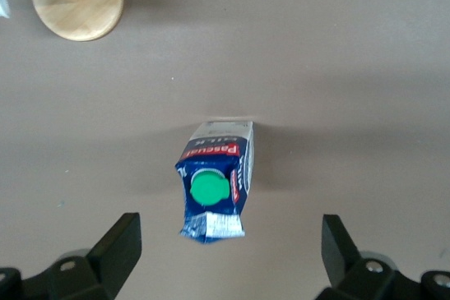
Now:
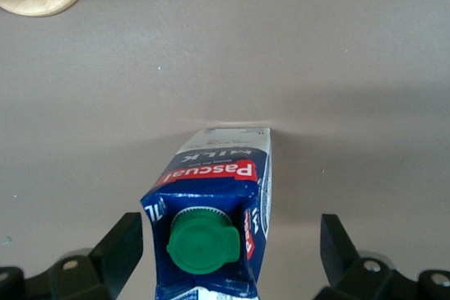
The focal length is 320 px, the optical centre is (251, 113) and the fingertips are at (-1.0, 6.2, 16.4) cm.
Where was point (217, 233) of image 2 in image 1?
[217, 183]
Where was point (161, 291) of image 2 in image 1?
[187, 213]
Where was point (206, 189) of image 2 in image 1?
[210, 160]
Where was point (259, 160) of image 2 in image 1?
[242, 144]
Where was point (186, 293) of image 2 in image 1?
[200, 216]
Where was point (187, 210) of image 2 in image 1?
[200, 171]
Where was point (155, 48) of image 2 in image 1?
[169, 63]
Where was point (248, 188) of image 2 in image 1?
[233, 159]
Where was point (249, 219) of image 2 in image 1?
[234, 176]
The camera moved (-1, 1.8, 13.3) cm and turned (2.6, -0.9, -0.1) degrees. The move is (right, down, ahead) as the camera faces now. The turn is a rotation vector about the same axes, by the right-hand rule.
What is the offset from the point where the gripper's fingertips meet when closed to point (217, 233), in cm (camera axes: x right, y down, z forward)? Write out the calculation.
Match in image 1: (217, 183)
Lens distortion: small
Corrected for the turn = (217, 183) rotated by (-2.6, 0.9, 0.1) degrees = (222, 198)
Shift in y = 198 - 233 = -35 px
Pixels from centre = 198 - 113 = 85 px
Depth = (focal length * move down - pixels from centre * move ahead) / shift = (320 * 1.8 - 85 * 13.3) / (-35) = (576 - 1130.5) / (-35) = -554.5 / (-35) = 15.8 cm
Right of the camera = (x - centre x) * depth / focal length = (217 - 251) * 15.8 / 320 = -1.7 cm
Down from the camera = (y - centre y) * depth / focal length = (233 - 113) * 15.8 / 320 = 5.9 cm
Offset = (right, down, depth) - fingertips = (-1.7, 5.9, 15.8) - (-1.0, 6.2, 16.4) = (-0.7, -0.3, -0.6) cm
If I closed now, would that point be between the fingertips? yes
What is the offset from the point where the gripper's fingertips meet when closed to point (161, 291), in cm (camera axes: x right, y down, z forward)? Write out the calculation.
Match in image 1: (187, 213)
Lens distortion: small
Corrected for the turn = (187, 213) rotated by (-2.6, 0.9, 0.1) degrees = (191, 229)
Shift in y = 229 - 291 = -62 px
Pixels from centre = 229 - 113 = 116 px
Depth = (focal length * move down - pixels from centre * move ahead) / shift = (320 * 1.8 - 116 * 13.3) / (-62) = (576 - 1542.8) / (-62) = -966.8 / (-62) = 15.6 cm
Right of the camera = (x - centre x) * depth / focal length = (161 - 251) * 15.6 / 320 = -4.4 cm
Down from the camera = (y - centre y) * depth / focal length = (291 - 113) * 15.6 / 320 = 8.7 cm
Offset = (right, down, depth) - fingertips = (-4.4, 8.7, 15.6) - (-1.0, 6.2, 16.4) = (-3.4, 2.5, -0.8) cm
If I closed now, would that point be between the fingertips? no
